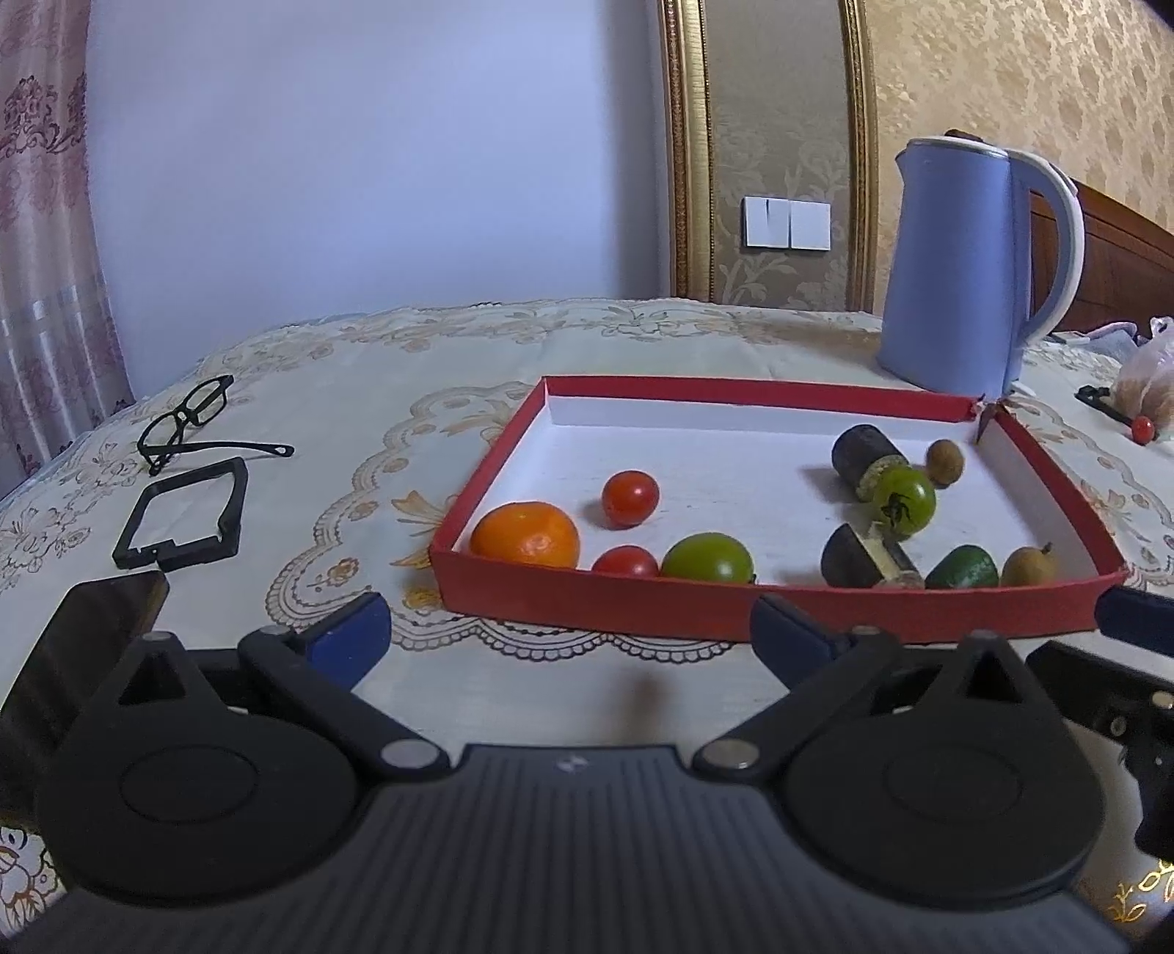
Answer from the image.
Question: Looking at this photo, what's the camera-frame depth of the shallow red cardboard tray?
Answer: 20.9cm

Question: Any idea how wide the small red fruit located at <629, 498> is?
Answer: 2.8cm

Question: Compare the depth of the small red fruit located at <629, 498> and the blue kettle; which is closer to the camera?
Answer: The small red fruit

